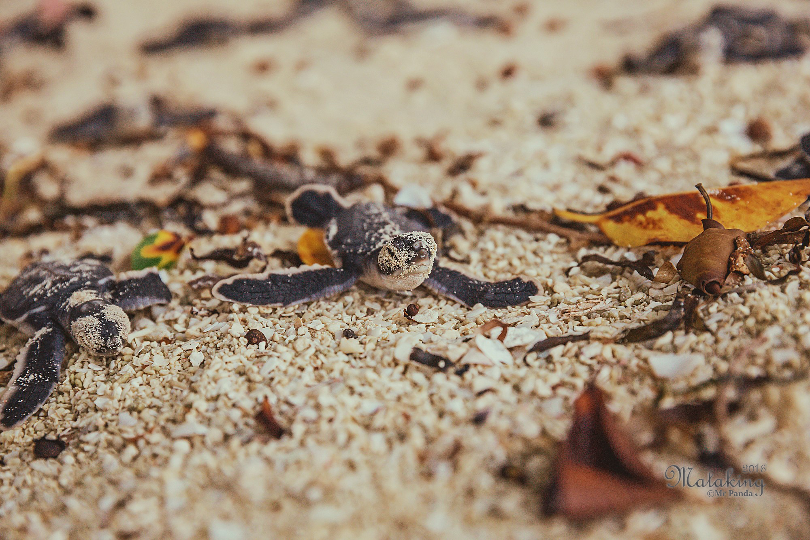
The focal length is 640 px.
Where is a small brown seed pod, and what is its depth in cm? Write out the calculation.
Position in the image: (708, 253)
Opposite edges: (701, 290), (702, 186)
Apparent size = √((702 − 701)² + (290 − 186)²) = 104 px
Physical size ≈ 2.5 cm
Depth = focal length × physical size / apparent size = 640 × 2.5 / 104 = 15.4 cm
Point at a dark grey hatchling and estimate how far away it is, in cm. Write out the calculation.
Position in the image: (364, 259)
Opposite edges: (214, 285), (537, 288)
Apparent size = √((537 − 214)² + (288 − 285)²) = 323 px
Physical size ≈ 8.8 cm
Depth = focal length × physical size / apparent size = 640 × 8.8 / 323 = 17.4 cm
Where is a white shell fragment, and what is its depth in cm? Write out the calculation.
Position in the image: (674, 364)
Opposite edges: (649, 366), (704, 361)
Apparent size = √((704 − 649)² + (366 − 361)²) = 55 px
Physical size ≈ 1.2 cm
Depth = focal length × physical size / apparent size = 640 × 1.2 / 55 = 14.0 cm
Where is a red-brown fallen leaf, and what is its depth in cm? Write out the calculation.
Position in the image: (599, 468)
Opposite edges: (576, 398), (617, 511)
Apparent size = √((617 − 576)² + (511 − 398)²) = 120 px
Physical size ≈ 2.2 cm
Depth = focal length × physical size / apparent size = 640 × 2.2 / 120 = 11.7 cm
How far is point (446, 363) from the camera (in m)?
0.147
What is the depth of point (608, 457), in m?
0.119
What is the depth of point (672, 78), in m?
0.274
